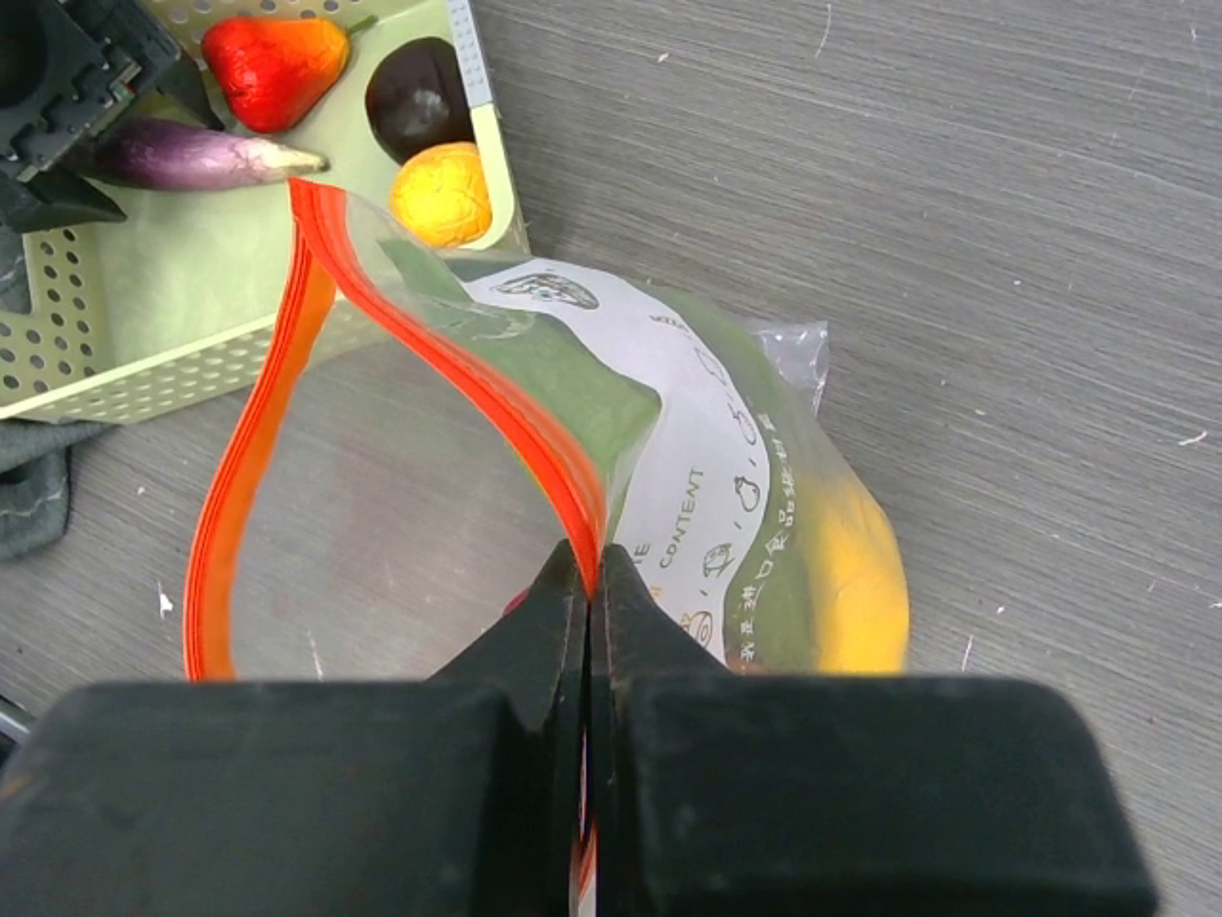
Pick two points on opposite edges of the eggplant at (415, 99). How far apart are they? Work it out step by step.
True size ≈ 5.0 cm
Edge pixels: (399, 49), (430, 145)
Size in pixels = sqrt((430 - 399)^2 + (145 - 49)^2) = 101 px
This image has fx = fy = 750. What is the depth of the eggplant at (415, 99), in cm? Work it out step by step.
Depth = focal length * true size / size in pixels = 750 * 5.0 / 101 = 37.1 cm
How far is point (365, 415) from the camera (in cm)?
41.7
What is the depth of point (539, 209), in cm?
40.6
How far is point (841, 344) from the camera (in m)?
0.365
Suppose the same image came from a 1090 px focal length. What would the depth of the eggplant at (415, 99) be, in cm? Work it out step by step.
Depth = focal length * true size / size in pixels = 1090 * 5.0 / 101 = 54.0 cm
